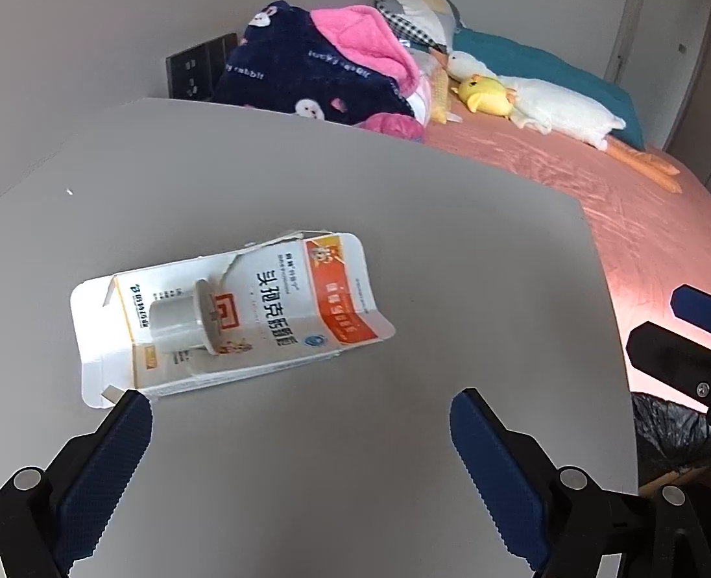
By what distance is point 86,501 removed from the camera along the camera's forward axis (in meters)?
0.060

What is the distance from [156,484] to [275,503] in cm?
4.9

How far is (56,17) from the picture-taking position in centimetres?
21.4

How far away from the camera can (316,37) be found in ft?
1.484

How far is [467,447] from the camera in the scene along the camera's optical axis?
99mm

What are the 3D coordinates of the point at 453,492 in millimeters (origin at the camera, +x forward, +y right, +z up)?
(153, 44, -86)

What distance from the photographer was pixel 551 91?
4.231 feet

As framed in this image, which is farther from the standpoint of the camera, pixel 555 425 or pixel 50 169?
pixel 50 169

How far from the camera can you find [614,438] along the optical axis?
18.1 cm

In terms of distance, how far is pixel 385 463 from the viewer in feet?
0.520

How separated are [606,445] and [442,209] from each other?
199 mm

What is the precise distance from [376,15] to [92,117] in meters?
0.382

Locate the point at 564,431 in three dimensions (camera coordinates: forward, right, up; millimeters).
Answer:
(181, 112, -73)

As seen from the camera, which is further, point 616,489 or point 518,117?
point 518,117

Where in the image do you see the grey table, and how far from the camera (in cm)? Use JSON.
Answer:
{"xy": [366, 207], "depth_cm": 27.8}

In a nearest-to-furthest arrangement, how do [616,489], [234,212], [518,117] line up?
[616,489] → [234,212] → [518,117]

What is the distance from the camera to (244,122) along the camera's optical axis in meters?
0.350

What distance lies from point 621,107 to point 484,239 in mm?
1798
